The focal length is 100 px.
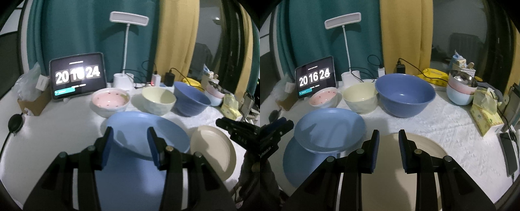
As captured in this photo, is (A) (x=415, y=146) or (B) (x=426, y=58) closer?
(A) (x=415, y=146)

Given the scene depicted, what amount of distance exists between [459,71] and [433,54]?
0.390 metres

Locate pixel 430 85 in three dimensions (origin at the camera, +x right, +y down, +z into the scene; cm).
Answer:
(12.5, -5.9, 27.5)

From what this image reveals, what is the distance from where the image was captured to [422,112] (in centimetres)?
29.8

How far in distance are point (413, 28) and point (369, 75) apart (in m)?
0.307

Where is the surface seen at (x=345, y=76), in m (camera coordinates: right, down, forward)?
(-0.196, -0.134, 0.414)

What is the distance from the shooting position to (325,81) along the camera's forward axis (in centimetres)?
41.4

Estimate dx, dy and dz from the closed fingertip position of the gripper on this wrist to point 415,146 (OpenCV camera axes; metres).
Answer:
(0.024, 0.001, -0.044)

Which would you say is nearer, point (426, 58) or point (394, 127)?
point (394, 127)

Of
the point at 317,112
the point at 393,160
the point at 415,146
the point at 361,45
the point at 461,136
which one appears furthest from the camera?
the point at 361,45

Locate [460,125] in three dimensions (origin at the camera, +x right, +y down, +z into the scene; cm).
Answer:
(21.4, 5.7, 23.9)

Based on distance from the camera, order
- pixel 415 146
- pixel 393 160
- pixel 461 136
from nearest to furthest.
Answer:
1. pixel 415 146
2. pixel 393 160
3. pixel 461 136

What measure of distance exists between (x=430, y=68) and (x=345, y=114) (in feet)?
1.337

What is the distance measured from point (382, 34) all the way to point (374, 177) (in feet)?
1.576

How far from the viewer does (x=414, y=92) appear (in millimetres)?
324

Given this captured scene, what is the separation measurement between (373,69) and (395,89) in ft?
0.735

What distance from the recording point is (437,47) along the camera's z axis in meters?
0.564

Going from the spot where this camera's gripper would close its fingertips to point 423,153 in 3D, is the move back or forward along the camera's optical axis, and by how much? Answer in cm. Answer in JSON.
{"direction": "back", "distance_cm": 5.8}

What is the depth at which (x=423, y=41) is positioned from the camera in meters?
0.351

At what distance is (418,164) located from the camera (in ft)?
0.213

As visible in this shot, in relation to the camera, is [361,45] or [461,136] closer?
[461,136]

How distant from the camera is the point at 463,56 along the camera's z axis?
63.6 cm

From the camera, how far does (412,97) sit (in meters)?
0.329

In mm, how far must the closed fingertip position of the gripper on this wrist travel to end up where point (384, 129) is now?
133

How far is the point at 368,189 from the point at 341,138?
142mm

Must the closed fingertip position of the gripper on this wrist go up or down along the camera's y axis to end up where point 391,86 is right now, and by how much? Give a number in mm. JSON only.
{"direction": "up", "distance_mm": 99}

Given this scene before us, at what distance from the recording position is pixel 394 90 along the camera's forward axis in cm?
33.0
